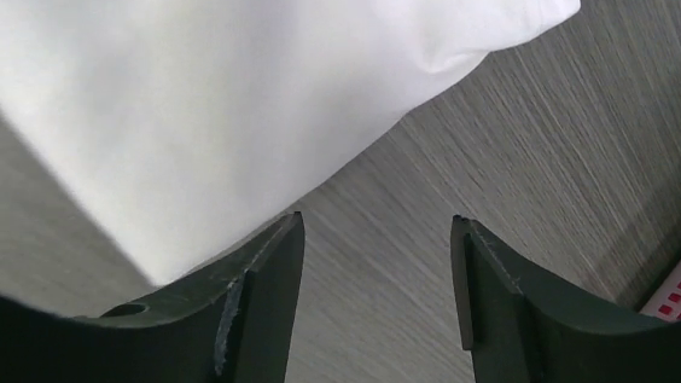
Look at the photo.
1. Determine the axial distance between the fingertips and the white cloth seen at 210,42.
Approximately 46 millimeters.
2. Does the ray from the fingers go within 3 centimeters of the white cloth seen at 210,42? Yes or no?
No.
